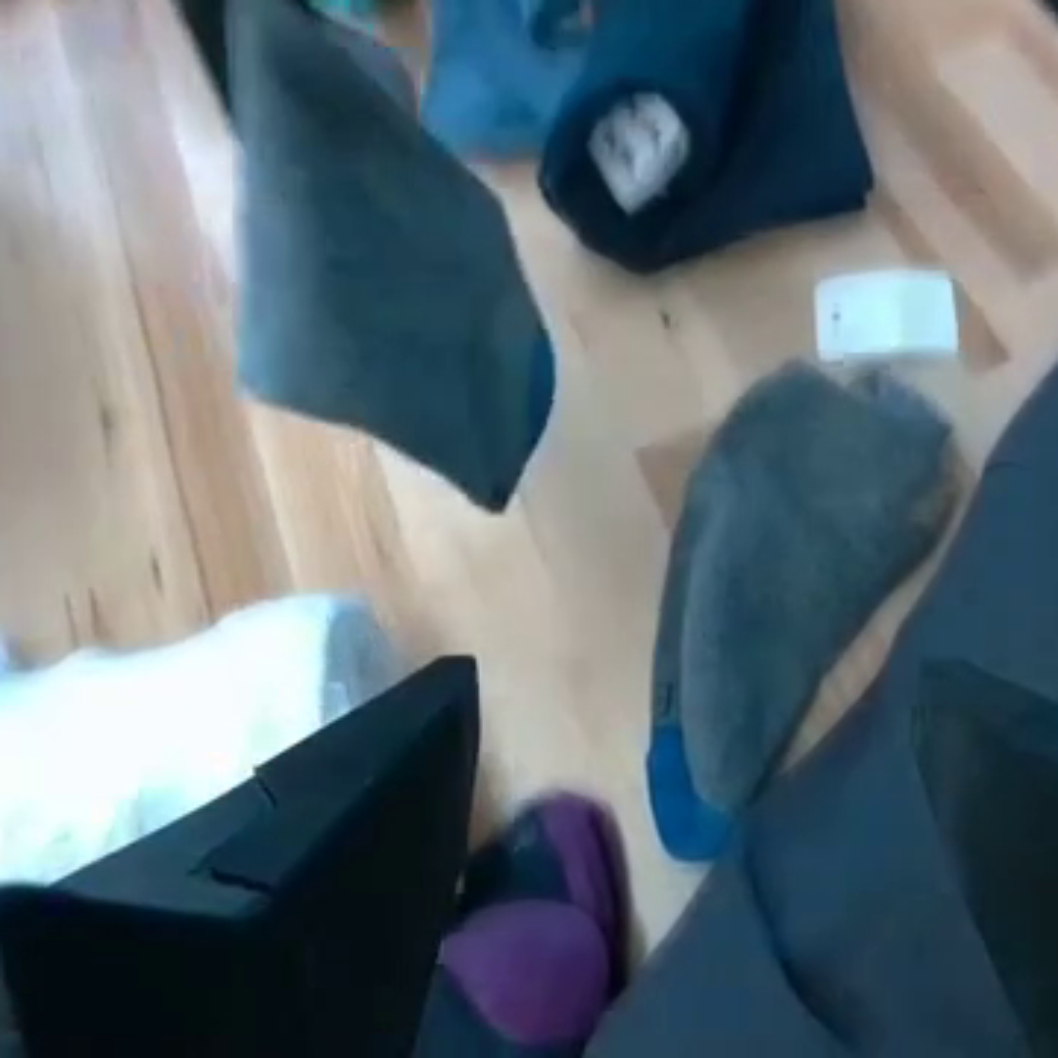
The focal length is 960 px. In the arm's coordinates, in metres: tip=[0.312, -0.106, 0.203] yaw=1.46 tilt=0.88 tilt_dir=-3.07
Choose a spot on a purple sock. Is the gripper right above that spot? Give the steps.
Purple sock: at (536, 941)
Going straight down, the gripper lands at: (785, 887)
Offset right in the image ≈ -0.066 m
Offset up in the image ≈ -0.008 m
Image right, in the arm's axes = (cos(yaw), sin(yaw)) = (cos(1.46), sin(1.46)) = (0.111, 0.994)
Image up, in the arm's axes = (-sin(yaw), cos(yaw)) = (-0.994, 0.111)
Move = offset right × image right + offset up × image up = -0.066 × (0.111, 0.994) + (-0.008) × (-0.994, 0.111) = (0.001, -0.066) m
Goal = tip + move = (0.312, -0.106) + (0.001, -0.066) = (0.313, -0.172) m
Length of the move = √(0.001² + (-0.066)²) = 0.066 m
Lined up (within 0.02 m)? 0.066 ≥ 0.02, so no
